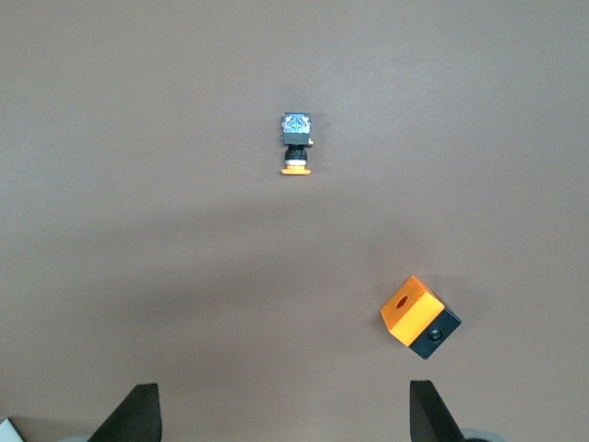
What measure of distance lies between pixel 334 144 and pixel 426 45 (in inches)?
6.77

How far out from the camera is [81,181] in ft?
1.945

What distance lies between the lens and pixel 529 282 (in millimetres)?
592

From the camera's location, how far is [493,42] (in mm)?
540

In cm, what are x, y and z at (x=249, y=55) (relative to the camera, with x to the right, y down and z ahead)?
(-5.7, -21.3, 55.7)

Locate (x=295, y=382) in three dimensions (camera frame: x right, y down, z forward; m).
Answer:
(0.001, 0.242, 0.631)

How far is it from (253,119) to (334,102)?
0.109 metres

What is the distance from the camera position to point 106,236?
60.5cm

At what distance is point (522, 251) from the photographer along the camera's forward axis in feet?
1.918

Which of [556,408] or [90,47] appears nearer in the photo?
[90,47]

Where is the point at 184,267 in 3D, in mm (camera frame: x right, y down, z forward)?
(-156, 67, 608)

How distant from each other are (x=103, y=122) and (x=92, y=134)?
2.3 cm

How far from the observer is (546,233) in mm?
579

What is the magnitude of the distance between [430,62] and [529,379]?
0.486m

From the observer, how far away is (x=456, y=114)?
0.558 meters

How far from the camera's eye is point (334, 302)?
1.995 ft

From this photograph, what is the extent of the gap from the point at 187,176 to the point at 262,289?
7.41 inches

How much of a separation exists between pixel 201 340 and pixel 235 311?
6.8 cm

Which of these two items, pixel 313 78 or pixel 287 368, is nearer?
pixel 313 78

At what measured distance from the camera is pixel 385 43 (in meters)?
0.547
